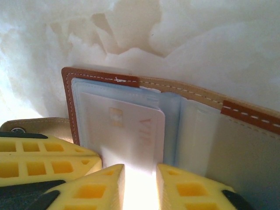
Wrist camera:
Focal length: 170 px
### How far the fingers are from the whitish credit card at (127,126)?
The gap is 0.026 m.

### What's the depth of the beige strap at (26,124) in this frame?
0.132 m from the camera.

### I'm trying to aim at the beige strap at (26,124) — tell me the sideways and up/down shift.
Move 0.088 m left and 0.003 m up to align with the beige strap at (26,124).

